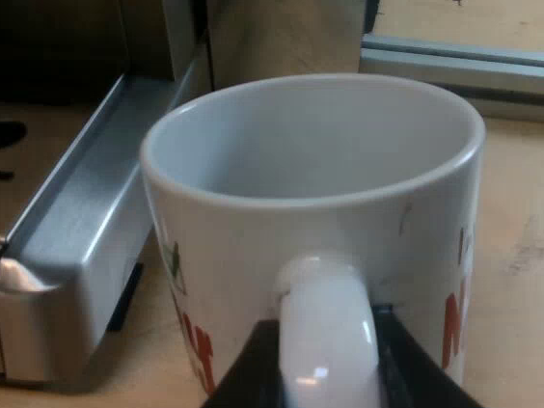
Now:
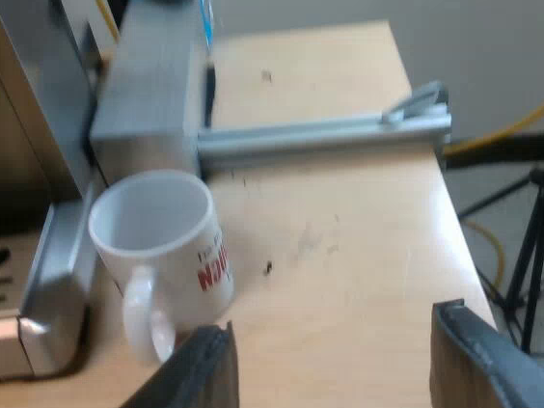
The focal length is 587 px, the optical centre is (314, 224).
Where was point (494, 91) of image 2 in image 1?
out of view
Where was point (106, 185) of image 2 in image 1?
[210, 80]
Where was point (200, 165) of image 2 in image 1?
hidden
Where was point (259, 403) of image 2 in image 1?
out of view
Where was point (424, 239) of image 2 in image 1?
out of view
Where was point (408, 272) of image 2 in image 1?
out of view
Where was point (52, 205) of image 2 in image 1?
[123, 79]
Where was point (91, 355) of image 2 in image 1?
[124, 358]
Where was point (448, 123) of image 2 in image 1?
out of view
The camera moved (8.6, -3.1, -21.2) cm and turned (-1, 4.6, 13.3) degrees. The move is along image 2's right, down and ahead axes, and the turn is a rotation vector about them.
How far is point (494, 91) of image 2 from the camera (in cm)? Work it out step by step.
In image 1: out of view, so can't triangulate
Depth by eye ≈ 154.3 cm
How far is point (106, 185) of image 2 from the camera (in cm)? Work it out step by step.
In image 1: (210, 80)
Lens distortion: small
Corrected for the turn = (210, 80) rotated by (1, -4.6, -13.3) degrees = (128, 100)
Shift in y = 100 - 185 = -85 px
Pixels from centre = 100 - 224 = -124 px
Depth = (focal length · move down - pixels from centre · move ahead) / shift = (587 · (-3.1) - (-124) · (-21.2)) / (-85) = (-1819.7 - 2628.8) / (-85) = -4448.5 / (-85) = 52.3 cm
